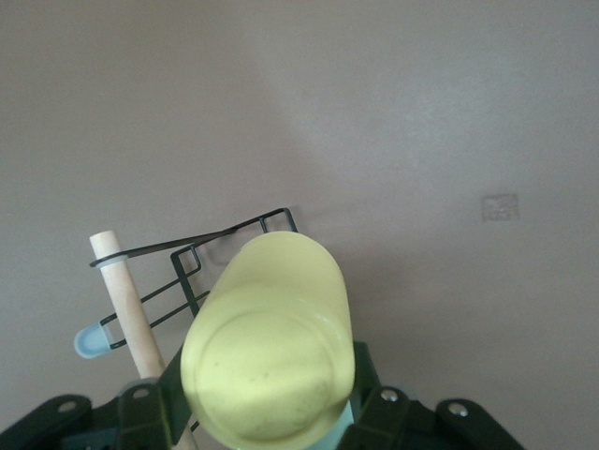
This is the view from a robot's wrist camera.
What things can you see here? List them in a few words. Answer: Yellow cup, dark wire rack, pale wooden rod, black gripper
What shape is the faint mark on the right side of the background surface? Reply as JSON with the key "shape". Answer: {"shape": "rectangle"}
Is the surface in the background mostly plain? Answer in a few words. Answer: Yes, mostly plain
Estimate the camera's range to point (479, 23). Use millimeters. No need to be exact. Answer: About 306 millimeters.
